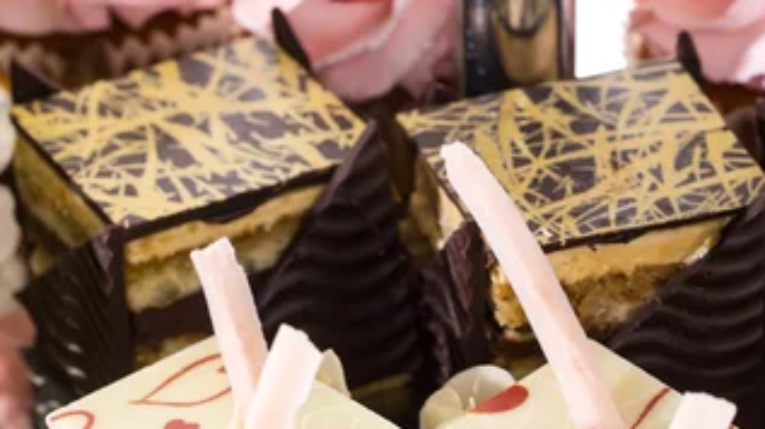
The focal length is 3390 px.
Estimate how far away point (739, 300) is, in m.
0.474
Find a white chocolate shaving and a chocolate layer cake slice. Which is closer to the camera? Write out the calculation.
White chocolate shaving: pixel (577, 355), depth ≈ 43.0 cm
Chocolate layer cake slice: pixel (201, 194), depth ≈ 48.9 cm
Depths: 43.0 < 48.9
Closer to the camera: white chocolate shaving
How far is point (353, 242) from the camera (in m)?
0.494
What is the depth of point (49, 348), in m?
0.522
